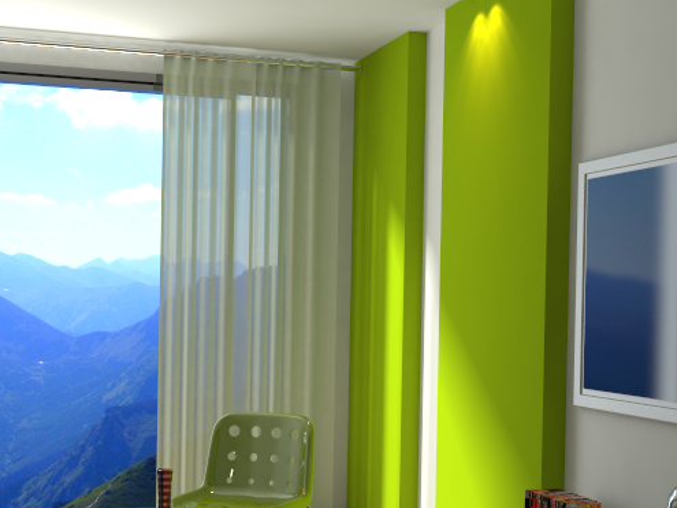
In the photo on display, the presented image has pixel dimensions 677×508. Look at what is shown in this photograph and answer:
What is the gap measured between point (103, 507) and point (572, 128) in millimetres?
9129

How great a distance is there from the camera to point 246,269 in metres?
6.82

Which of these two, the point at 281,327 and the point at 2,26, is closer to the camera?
the point at 2,26

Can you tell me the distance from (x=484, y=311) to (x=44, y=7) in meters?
2.63

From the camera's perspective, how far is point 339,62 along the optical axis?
718cm

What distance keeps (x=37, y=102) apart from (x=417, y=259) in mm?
7468

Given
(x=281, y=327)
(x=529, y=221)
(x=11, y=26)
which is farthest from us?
(x=281, y=327)

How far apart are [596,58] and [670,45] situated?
1.66ft

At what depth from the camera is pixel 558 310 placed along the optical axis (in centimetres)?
479

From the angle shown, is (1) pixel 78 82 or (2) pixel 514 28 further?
(1) pixel 78 82

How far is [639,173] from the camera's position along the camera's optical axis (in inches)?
168

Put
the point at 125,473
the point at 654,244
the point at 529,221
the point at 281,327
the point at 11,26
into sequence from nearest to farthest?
the point at 654,244 → the point at 529,221 → the point at 11,26 → the point at 281,327 → the point at 125,473

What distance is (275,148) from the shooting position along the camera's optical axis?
22.7 ft

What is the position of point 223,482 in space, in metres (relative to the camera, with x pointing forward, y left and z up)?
(4.97, 0.47, -0.94)

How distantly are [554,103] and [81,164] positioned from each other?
8739 mm

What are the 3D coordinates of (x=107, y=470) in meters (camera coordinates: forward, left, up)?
(12.70, 2.44, -2.28)

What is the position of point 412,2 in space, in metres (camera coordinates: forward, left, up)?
(5.75, -0.35, 1.18)

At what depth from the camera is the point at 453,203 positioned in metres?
5.70

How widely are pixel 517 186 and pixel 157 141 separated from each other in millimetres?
8333

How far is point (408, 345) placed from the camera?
630cm

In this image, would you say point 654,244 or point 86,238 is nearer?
point 654,244

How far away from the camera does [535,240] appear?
487 cm

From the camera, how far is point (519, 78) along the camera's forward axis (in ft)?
16.6
